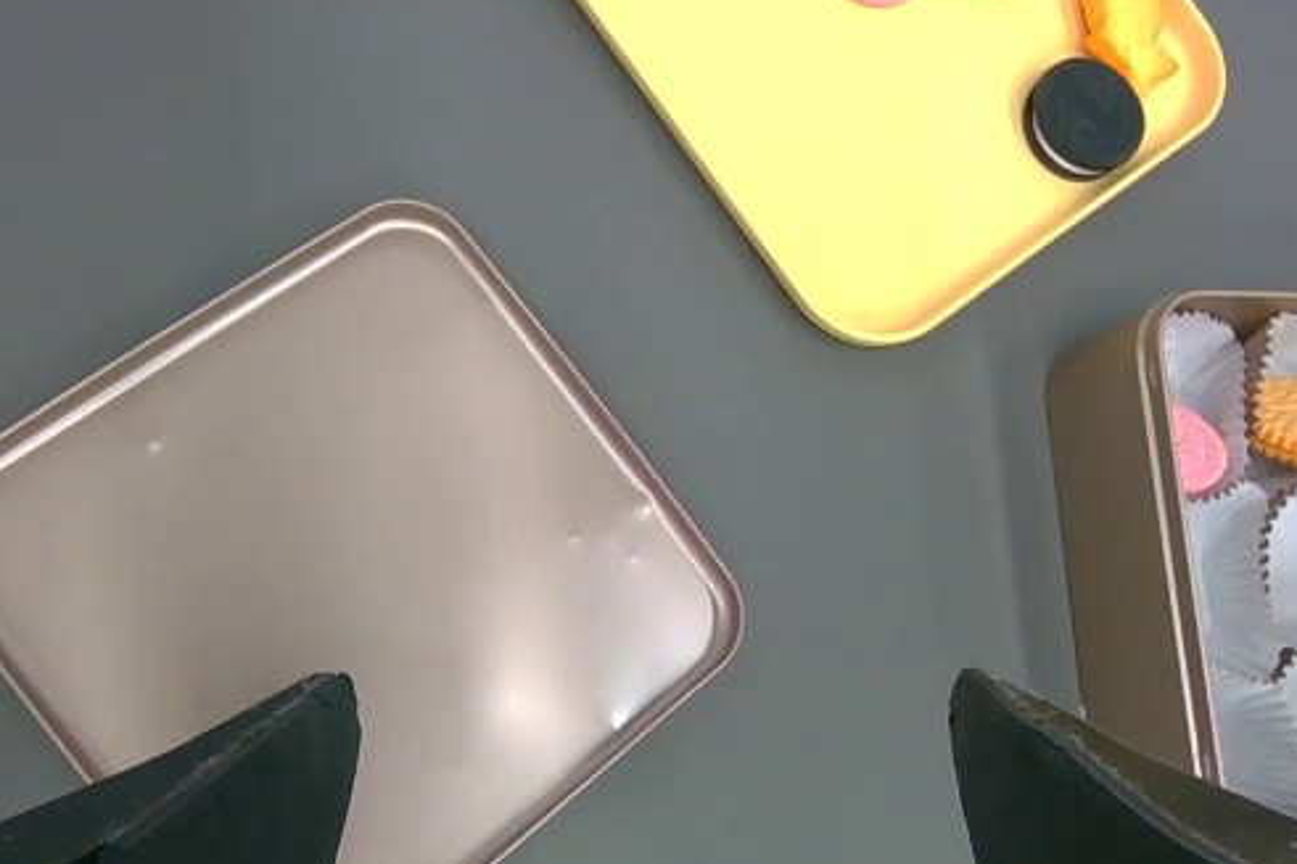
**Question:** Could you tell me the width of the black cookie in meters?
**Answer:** about 0.046 meters

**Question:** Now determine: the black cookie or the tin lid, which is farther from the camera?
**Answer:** the black cookie

